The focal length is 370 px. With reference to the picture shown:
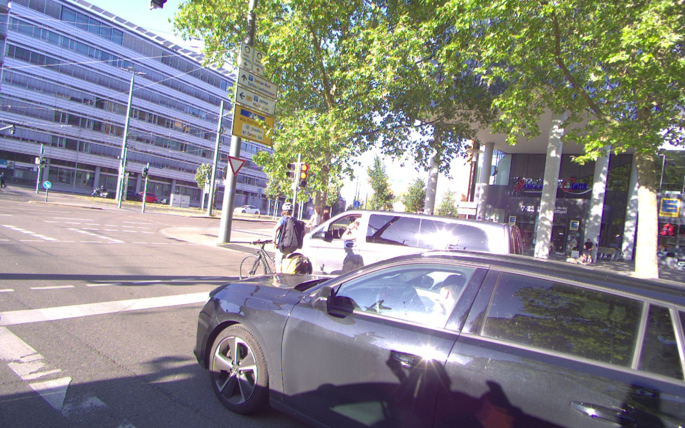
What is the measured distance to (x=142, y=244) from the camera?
11.6 metres

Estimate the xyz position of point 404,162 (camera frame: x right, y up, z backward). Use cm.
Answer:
(301, 239, -1776)

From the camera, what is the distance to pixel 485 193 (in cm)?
3494

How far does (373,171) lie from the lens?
3864cm

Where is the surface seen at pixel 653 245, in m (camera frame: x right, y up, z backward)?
(9.48, -0.92, -11.10)

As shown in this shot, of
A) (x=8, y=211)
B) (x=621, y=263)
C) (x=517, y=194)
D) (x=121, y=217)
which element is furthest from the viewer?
(x=517, y=194)

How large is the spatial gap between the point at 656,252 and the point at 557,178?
12766 millimetres

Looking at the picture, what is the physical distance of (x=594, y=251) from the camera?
88.8ft

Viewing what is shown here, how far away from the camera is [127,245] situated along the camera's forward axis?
10.9 m

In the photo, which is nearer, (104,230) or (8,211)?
(104,230)

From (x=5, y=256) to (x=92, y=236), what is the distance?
510 centimetres

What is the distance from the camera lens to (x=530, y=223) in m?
33.6

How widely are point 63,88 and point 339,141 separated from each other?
53849 millimetres

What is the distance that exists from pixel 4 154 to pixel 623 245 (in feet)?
234

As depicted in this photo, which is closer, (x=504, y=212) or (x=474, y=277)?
(x=474, y=277)

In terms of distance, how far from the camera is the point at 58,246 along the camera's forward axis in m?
9.29

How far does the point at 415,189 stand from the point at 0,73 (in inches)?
2099

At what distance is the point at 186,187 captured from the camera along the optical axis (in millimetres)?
67562

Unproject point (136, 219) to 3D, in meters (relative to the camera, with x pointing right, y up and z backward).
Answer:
(-12.10, -0.32, -21.60)

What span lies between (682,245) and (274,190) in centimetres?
4091

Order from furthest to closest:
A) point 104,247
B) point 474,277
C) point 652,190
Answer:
point 652,190
point 104,247
point 474,277

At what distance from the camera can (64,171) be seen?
52.6 m

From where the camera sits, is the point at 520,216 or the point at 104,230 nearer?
the point at 104,230
